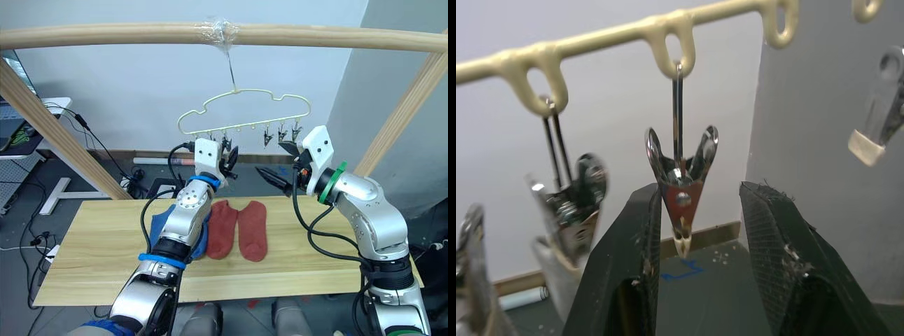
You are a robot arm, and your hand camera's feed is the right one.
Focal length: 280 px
front-most of the surface at (651, 224), the metal clip at (680, 188): surface at (651, 224)
distant one of the surface at (689, 216), the surface at (656, 198): surface at (689, 216)
range to the surface at (789, 249) (cm): 6.4
the surface at (636, 204) depth (cm): 8.3
the surface at (512, 62) camera range (cm): 9.7
